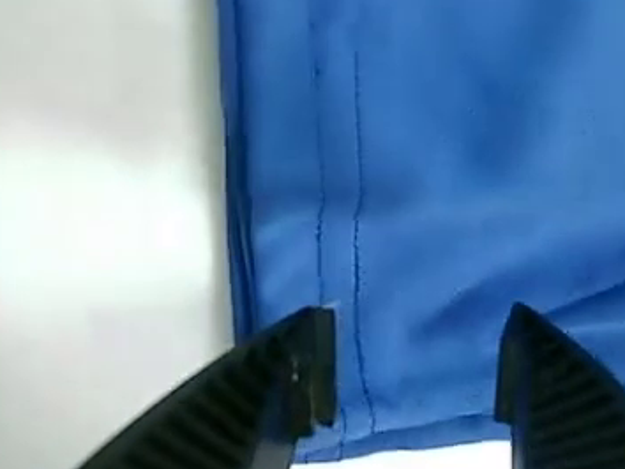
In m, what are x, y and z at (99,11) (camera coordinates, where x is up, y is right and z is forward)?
(0.039, -0.037, 0.142)

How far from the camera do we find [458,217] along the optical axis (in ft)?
0.513

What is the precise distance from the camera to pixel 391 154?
14.9 centimetres

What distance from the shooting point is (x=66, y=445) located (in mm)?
192

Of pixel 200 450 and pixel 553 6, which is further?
pixel 553 6

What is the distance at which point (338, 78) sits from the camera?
5.62 inches

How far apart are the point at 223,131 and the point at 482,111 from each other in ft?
0.161

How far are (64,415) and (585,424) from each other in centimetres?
12.8

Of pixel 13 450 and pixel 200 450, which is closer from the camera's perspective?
pixel 200 450

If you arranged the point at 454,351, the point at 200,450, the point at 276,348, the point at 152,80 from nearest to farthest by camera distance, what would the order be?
the point at 200,450, the point at 276,348, the point at 152,80, the point at 454,351

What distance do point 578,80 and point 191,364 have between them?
101mm

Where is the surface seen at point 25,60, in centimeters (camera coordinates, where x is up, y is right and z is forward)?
(3.1, -5.1, 14.7)

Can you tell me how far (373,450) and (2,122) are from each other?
10.5cm

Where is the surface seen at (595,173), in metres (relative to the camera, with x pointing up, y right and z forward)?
(0.012, 0.055, 0.151)

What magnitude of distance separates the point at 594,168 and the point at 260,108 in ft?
0.213

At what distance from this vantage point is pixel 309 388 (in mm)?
126

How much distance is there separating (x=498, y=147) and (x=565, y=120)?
0.013m

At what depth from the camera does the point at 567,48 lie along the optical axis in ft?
0.463

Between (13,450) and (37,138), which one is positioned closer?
(37,138)

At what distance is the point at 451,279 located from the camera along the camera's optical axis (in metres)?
0.162

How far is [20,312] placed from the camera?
0.572 ft

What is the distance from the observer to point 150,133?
15.3cm

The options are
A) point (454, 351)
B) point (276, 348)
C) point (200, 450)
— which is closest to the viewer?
point (200, 450)
